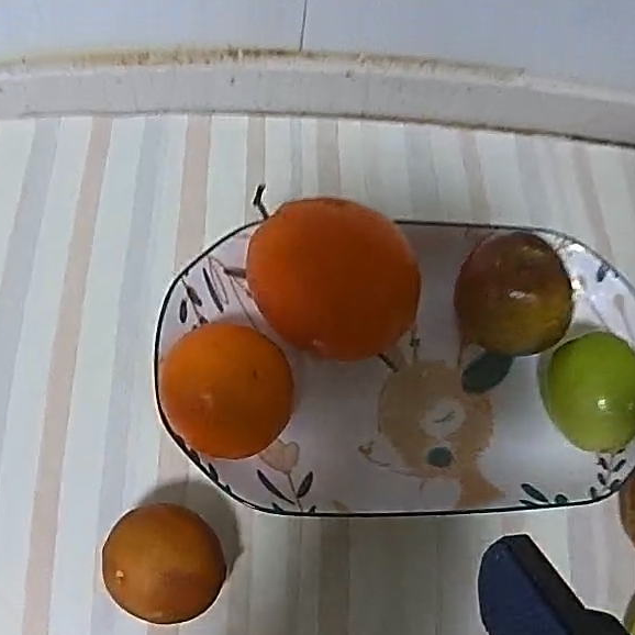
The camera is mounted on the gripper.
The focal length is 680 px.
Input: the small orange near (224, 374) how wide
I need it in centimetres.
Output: 5.9 centimetres.
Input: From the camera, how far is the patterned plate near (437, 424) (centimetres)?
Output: 32.7 centimetres.
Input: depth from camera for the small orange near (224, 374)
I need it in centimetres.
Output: 28.4 centimetres.
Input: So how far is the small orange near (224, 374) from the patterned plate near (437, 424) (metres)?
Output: 0.120 metres.
